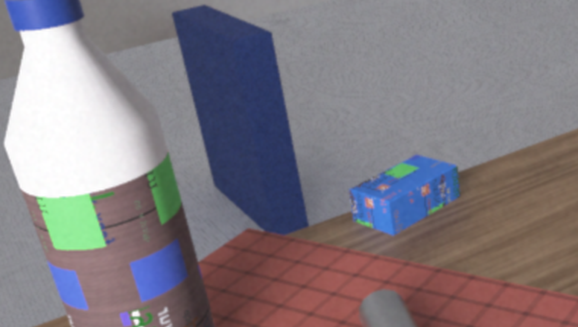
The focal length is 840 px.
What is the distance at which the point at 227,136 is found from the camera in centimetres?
251.3

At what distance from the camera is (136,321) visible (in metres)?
0.416

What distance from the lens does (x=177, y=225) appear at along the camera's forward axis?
16.58 inches

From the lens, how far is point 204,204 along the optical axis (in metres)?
2.741

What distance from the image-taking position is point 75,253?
40.3cm

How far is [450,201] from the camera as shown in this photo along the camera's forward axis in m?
0.589
